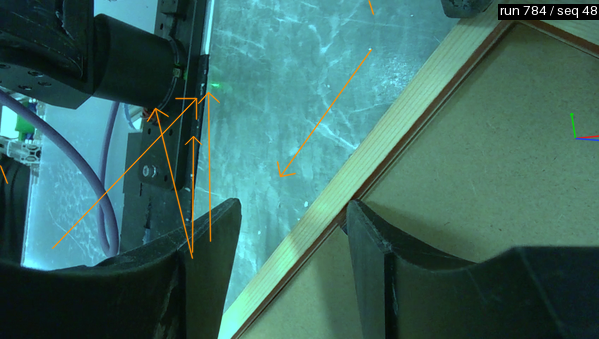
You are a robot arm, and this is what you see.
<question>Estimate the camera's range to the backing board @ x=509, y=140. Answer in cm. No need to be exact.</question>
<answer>12 centimeters</answer>
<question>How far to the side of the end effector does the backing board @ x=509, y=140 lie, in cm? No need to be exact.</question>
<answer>Right: 8 centimeters</answer>
